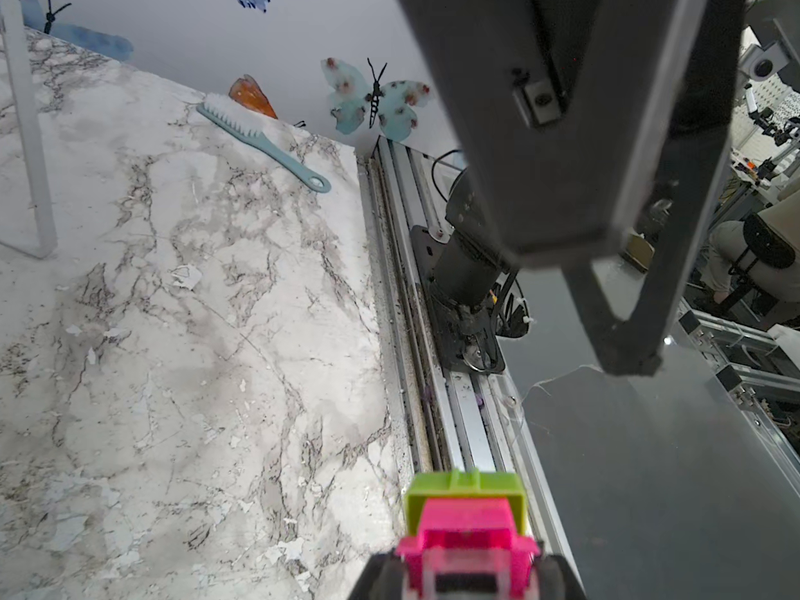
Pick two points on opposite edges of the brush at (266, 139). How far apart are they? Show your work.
True size ≈ 16.2 cm
Edge pixels: (205, 98), (328, 182)
Apparent size = √((328 − 205)² + (182 − 98)²) = 149 px
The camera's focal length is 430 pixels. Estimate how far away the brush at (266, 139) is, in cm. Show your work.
Distance = focal length × true size / apparent size = 430 × 16.2 / 149 = 46.8 cm
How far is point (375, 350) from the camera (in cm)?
38.2
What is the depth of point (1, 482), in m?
0.212
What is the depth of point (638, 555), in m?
0.370
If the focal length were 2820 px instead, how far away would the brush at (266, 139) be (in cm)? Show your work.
Distance = focal length × true size / apparent size = 2820 × 16.2 / 149 = 306.6 cm
